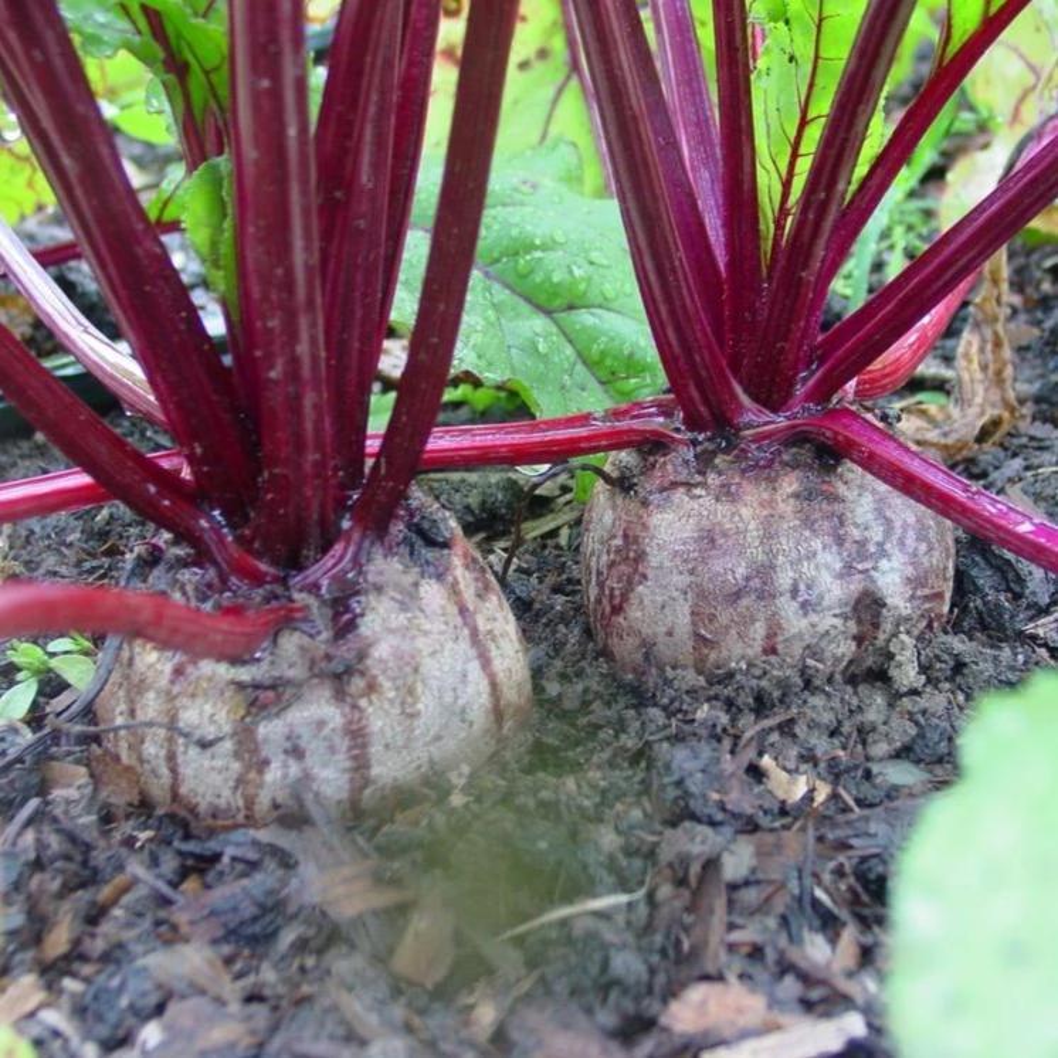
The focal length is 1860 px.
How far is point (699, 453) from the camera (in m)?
0.383
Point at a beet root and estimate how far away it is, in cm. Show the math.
Pixel: (331, 697)
Opposite edges: (105, 765), (518, 633)
Apparent size = sqrt((518 - 105)^2 + (765 - 633)^2) = 434 px
True size ≈ 8.1 cm
Depth = focal length * true size / apparent size = 1860 * 8.1 / 434 = 34.7 cm
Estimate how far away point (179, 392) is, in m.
0.345
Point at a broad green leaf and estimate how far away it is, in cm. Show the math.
Pixel: (543, 291)
Opposite edges: (436, 166), (609, 404)
Apparent size = sqrt((609 - 436)^2 + (404 - 166)^2) = 294 px
True size ≈ 7.4 cm
Depth = focal length * true size / apparent size = 1860 * 7.4 / 294 = 46.8 cm
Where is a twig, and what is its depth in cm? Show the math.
Pixel: (135, 726)
Opposite edges: (48, 724), (226, 736)
Apparent size = sqrt((226 - 48)^2 + (736 - 724)^2) = 178 px
True size ≈ 3.4 cm
Depth = focal length * true size / apparent size = 1860 * 3.4 / 178 = 35.5 cm
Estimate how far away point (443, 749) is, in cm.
35.3
